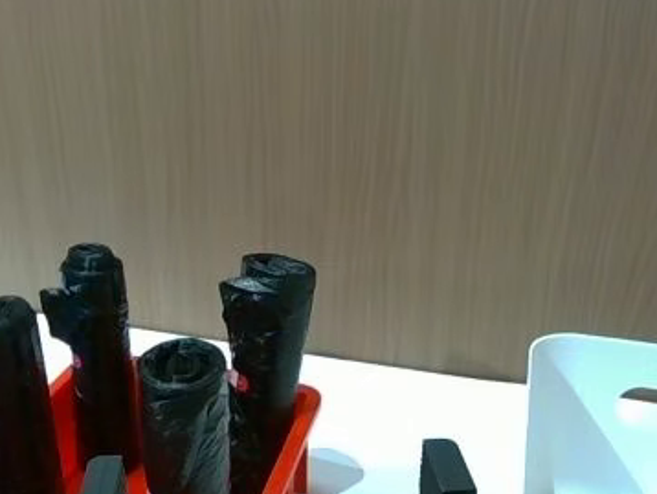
[request] Which of point (149, 206) and point (116, 432) is the camera farther from?
[reply] Point (149, 206)
[request] Guess how far point (382, 72) is from the lens.
[reply] 56.5 cm
[request] Is point (362, 454) at a shallower depth than point (118, 164)? Return a boolean.
[reply] True
[request] What's the camera depth reading for point (481, 382)?
[reply] 64.1 cm
[request] Give an estimate of the distance between point (149, 206) and point (116, 432).
[reply] 23.9 cm
